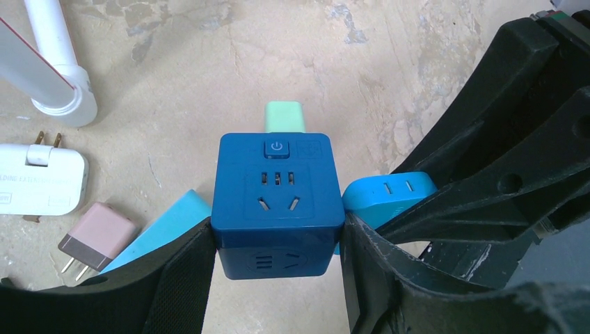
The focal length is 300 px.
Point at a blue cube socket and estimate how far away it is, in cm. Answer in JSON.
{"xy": [277, 215], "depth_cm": 13.1}
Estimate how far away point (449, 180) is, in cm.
16.7
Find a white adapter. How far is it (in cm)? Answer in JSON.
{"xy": [44, 170], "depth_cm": 24.1}
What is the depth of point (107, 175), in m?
0.27
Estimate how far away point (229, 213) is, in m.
0.13
